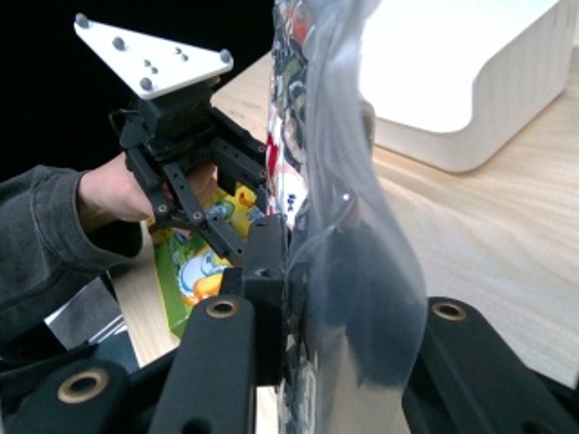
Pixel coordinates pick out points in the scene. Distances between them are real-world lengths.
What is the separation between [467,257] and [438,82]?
220 mm

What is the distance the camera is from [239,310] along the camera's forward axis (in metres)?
0.071

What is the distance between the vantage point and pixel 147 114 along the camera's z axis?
0.815 ft

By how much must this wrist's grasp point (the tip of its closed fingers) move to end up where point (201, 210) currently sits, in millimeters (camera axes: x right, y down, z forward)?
(-60, -11, 136)

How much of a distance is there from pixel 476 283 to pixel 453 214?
0.061 m

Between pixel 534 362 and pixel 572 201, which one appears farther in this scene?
pixel 572 201

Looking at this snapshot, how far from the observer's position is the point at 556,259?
9.34 inches

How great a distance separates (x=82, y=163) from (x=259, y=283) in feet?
4.098

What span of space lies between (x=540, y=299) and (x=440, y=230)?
78 millimetres

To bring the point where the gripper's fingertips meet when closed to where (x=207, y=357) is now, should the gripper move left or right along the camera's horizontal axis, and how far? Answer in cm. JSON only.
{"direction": "left", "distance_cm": 1.7}

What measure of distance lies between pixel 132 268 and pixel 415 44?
0.389m

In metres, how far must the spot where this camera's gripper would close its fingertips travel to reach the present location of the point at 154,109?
0.174

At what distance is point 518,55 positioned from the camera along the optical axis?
262 mm

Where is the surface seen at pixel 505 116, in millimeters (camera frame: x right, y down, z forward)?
(157, -73, 291)

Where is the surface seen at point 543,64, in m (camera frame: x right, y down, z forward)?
(0.181, -0.109, 0.286)

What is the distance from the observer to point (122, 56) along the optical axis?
0.229 metres

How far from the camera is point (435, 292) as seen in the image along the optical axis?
10.07 inches

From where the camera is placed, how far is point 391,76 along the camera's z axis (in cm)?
42.7

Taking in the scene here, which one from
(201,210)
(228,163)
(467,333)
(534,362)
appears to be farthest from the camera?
(228,163)

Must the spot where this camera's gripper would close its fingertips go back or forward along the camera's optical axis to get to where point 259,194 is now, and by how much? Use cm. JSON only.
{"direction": "forward", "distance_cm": 16.6}

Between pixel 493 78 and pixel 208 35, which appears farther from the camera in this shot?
pixel 208 35

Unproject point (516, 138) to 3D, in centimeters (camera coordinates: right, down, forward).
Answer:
(17.9, -6.2, 31.6)

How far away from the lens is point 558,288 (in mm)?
226

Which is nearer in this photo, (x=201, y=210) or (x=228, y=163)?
(x=201, y=210)

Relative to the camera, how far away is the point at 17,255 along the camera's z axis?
1.184 ft

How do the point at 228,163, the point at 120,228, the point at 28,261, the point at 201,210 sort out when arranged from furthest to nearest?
the point at 120,228, the point at 28,261, the point at 228,163, the point at 201,210

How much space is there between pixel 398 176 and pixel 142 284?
27.4 centimetres
